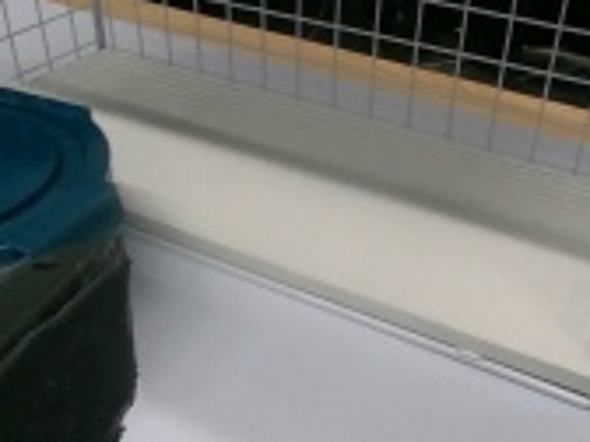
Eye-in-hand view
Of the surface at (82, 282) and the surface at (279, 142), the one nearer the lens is the surface at (82, 282).
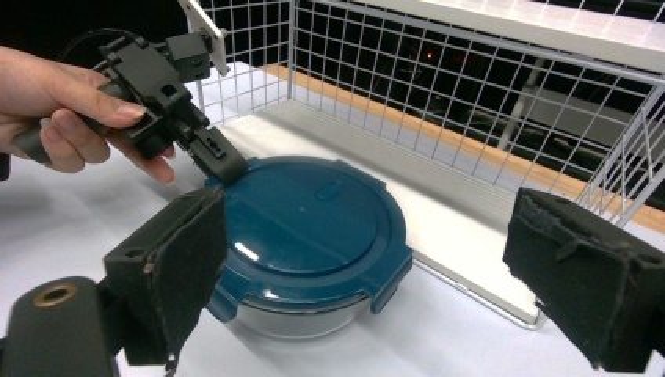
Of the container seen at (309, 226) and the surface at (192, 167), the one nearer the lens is the container seen at (309, 226).
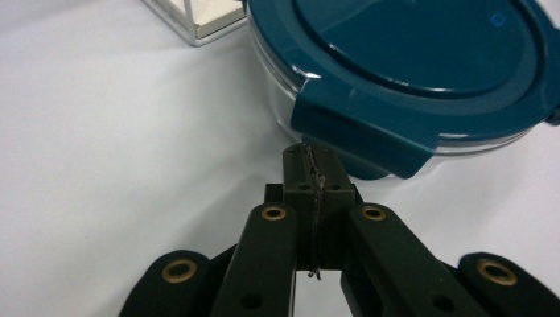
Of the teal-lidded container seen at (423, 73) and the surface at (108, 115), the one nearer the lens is the teal-lidded container seen at (423, 73).
